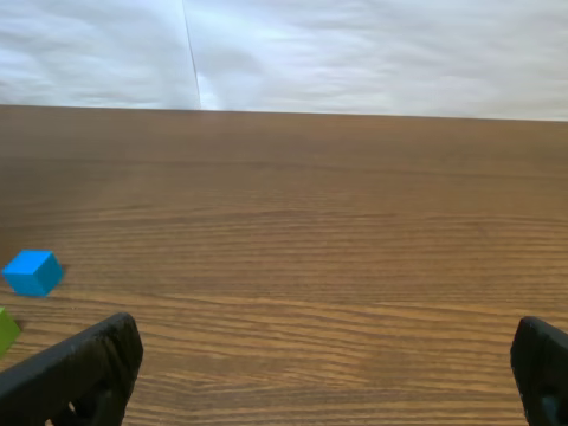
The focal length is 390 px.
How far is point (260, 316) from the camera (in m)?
0.302
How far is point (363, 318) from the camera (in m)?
0.301
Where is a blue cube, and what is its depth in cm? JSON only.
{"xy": [33, 272], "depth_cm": 30.2}
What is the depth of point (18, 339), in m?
0.281
